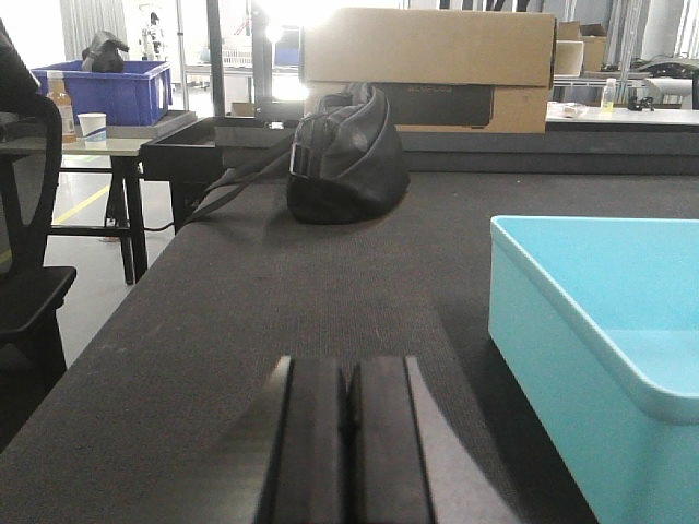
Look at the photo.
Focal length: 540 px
Quick sanity check: point (555,213) more than 20 inches out from the camera? Reply YES or NO. Answer: YES
I want to know how far point (283,289) is from the black bag at pixel (347,157). (Unit: inches) Answer: 11.5 inches or so.
Does the gap between the lens and the dark royal-blue bin at pixel (108,91) exceed 120 inches? Reply YES or NO. Answer: NO
Find a large cardboard box. Give the pixel, then the depth in inches. Answer: (428,50), 46.1 inches
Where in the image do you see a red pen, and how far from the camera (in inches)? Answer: I can't spot any red pen.
